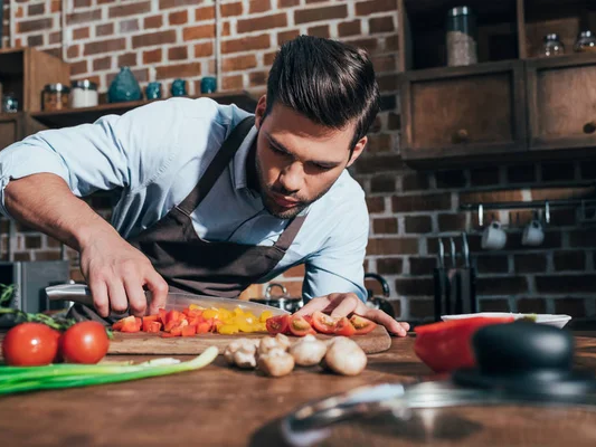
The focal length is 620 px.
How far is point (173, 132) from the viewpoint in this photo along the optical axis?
1732 mm

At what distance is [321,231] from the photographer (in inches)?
75.4

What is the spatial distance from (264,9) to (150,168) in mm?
1776

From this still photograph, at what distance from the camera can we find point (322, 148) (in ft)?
4.77

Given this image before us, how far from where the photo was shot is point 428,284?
9.50ft

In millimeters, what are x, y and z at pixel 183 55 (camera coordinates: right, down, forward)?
(-616, -909, 3342)

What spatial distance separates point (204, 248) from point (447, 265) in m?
1.44

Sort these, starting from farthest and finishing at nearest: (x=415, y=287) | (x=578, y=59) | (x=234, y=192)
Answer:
(x=415, y=287)
(x=578, y=59)
(x=234, y=192)

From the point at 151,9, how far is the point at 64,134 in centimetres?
204

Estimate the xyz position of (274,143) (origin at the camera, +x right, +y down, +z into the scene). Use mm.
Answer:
(-55, -188, 1455)

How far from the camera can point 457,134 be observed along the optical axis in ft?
8.25

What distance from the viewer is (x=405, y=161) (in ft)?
8.64

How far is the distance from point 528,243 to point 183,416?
7.77 ft

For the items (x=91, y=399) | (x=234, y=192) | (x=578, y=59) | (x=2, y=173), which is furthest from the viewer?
(x=578, y=59)

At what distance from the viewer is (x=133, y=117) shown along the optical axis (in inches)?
67.8

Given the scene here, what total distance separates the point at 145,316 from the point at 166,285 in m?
0.16

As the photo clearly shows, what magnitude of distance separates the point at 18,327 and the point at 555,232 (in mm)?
2467

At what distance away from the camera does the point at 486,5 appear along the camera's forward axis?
2.71 m

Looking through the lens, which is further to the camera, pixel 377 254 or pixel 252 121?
pixel 377 254

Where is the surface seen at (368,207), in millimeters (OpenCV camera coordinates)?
(338, -78, 2991)

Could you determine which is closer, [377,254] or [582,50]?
[582,50]

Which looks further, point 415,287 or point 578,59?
point 415,287

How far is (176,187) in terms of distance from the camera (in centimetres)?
176
